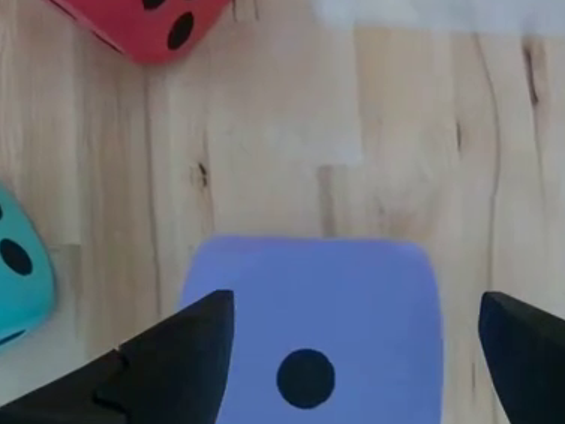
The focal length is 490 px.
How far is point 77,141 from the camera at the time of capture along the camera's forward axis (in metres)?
0.23

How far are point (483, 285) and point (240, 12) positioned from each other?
16.9cm

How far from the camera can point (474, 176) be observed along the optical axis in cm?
22.0

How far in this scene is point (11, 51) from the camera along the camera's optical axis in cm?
23.8

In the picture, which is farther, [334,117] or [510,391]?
[334,117]

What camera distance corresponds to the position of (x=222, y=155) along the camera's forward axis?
229 millimetres

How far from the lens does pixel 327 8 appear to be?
0.23 m

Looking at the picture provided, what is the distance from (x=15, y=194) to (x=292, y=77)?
0.14 m

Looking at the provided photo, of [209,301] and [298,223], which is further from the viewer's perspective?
[298,223]

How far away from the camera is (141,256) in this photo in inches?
8.98

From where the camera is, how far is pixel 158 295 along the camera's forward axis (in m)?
0.23

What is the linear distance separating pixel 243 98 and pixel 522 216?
0.14 m

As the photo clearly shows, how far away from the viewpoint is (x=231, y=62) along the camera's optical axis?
0.23m

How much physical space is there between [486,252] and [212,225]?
0.413 feet

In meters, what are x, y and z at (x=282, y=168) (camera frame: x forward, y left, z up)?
(0.226, 0.000, 0.020)

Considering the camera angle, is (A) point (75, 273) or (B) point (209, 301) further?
(A) point (75, 273)

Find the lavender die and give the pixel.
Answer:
[312, 360]

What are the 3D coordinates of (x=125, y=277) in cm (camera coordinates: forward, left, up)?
(22.8, 7.2, -3.0)
